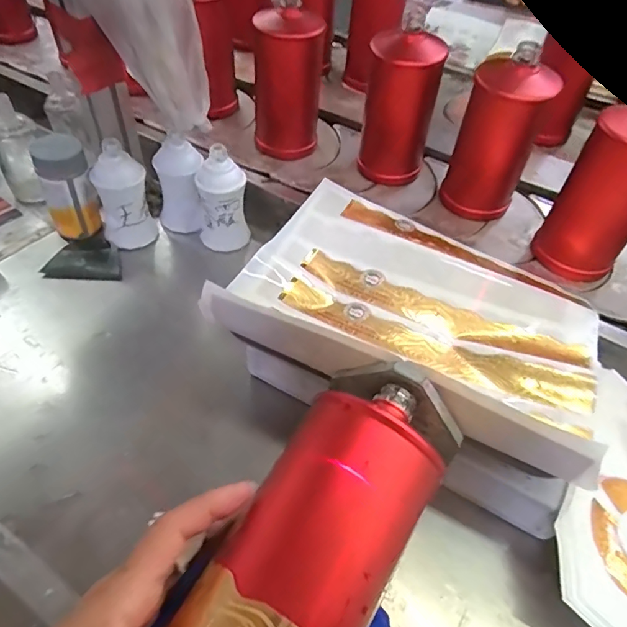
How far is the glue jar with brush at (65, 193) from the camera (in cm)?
53.3
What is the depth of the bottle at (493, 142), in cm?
55.3
